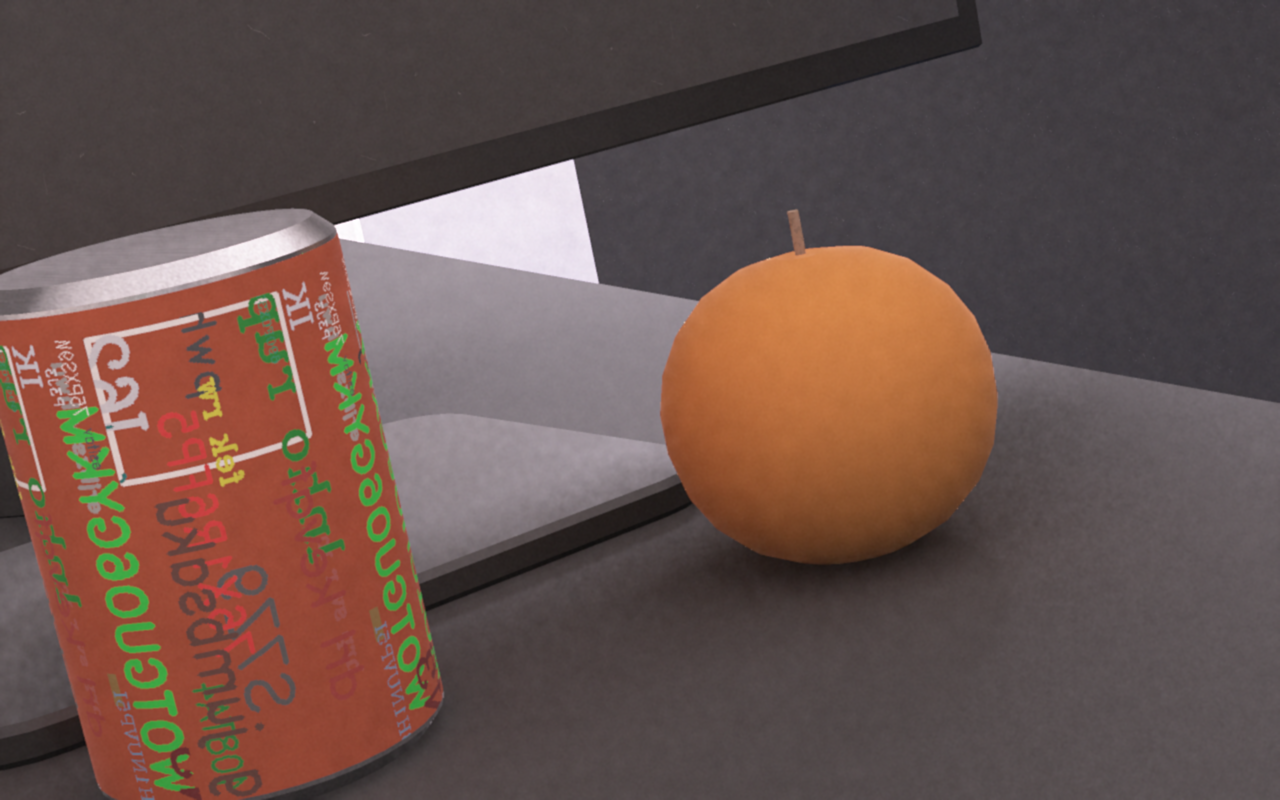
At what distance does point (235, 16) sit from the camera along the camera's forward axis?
592 millimetres

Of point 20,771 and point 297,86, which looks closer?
point 20,771

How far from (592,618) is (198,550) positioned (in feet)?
0.396

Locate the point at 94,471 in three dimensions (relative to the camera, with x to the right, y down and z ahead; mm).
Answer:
(-103, 14, 421)

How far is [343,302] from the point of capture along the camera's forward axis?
1.454ft

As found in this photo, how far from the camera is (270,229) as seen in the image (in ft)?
1.431

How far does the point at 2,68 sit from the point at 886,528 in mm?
250

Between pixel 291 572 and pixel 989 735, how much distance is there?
5.36 inches

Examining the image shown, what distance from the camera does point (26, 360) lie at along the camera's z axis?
1.380 feet

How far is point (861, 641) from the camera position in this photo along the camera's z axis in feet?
1.528

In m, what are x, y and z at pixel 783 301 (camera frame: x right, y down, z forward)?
(0.032, -0.022, 0.492)

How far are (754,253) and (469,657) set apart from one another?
3.185 ft

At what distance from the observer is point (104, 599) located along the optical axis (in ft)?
1.408

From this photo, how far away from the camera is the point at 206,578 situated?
42.4cm

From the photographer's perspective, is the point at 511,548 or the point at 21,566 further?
the point at 21,566

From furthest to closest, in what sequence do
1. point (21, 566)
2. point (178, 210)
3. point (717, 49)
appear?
point (717, 49) → point (21, 566) → point (178, 210)

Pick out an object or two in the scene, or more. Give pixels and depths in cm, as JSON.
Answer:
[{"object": "can", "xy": [216, 510], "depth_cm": 42.2}]

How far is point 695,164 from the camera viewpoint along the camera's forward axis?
1.501 meters
